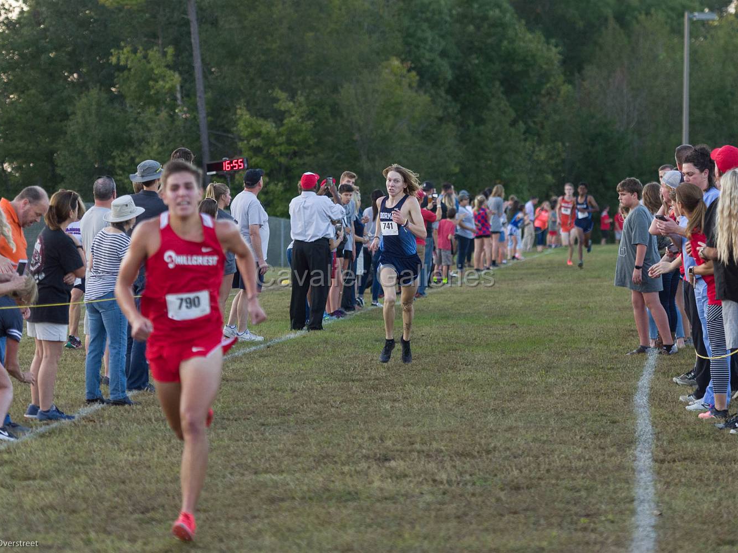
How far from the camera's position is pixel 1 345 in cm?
1501

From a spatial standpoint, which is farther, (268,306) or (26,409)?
(268,306)

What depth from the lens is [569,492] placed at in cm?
1156

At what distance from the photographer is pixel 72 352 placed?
2312 cm

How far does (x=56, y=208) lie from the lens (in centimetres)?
1539

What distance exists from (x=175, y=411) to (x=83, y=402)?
689cm

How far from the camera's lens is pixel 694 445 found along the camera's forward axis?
1378 cm

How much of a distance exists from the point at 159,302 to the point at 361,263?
2332 cm

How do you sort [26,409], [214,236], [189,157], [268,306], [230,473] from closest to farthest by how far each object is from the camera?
1. [214,236]
2. [230,473]
3. [26,409]
4. [189,157]
5. [268,306]

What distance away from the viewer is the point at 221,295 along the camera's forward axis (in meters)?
22.7

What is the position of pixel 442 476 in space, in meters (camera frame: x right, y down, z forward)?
(0.46, 1.25, 12.20)

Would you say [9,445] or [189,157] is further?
[189,157]

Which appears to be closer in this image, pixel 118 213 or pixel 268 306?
pixel 118 213

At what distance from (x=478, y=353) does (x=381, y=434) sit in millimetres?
8220

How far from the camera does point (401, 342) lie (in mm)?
22230

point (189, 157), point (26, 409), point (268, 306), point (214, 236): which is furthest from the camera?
point (268, 306)

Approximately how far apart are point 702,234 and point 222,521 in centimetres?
584

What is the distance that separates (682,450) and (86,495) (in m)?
4.28

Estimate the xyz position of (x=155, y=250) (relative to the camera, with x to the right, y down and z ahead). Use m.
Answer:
(-1.11, -0.13, 10.26)

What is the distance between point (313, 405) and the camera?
1675 centimetres

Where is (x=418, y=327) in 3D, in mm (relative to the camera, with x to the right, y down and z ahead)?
(699, 718, 27504)

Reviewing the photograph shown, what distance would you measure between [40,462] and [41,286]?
2630 mm

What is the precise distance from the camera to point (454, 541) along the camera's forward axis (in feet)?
32.5
